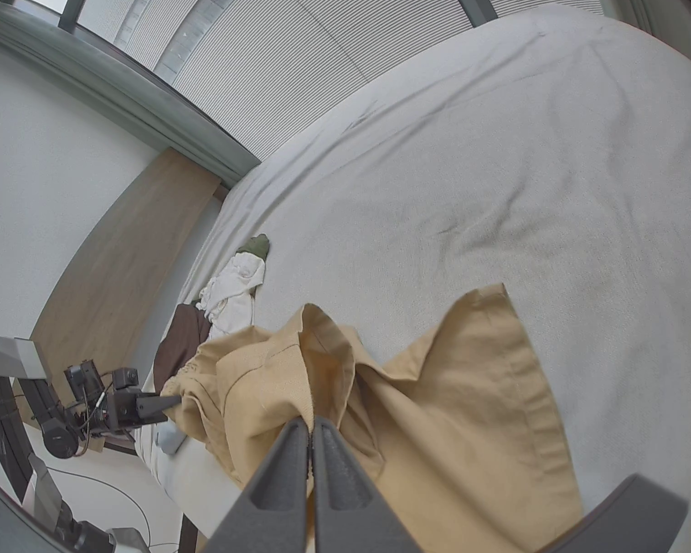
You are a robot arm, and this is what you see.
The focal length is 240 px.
**Pick the farther one: pixel <359, 422> or pixel <289, 226>.**
pixel <289, 226>

**the depth at pixel <157, 472>?**
It's roughly 35.1 cm from the lens.

**Range to pixel <193, 196>?**
It's roughly 108.0 cm from the lens.

